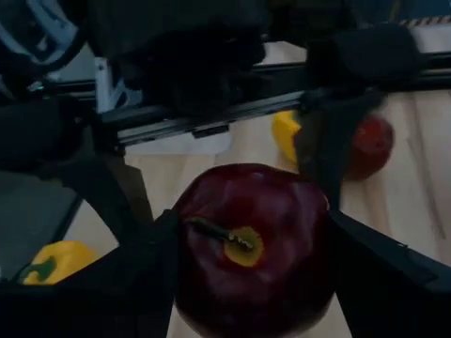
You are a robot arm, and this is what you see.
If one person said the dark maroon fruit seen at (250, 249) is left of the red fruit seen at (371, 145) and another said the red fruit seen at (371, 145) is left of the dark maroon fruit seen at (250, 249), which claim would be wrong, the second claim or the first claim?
the second claim
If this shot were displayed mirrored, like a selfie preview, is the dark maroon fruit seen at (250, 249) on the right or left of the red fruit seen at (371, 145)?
right
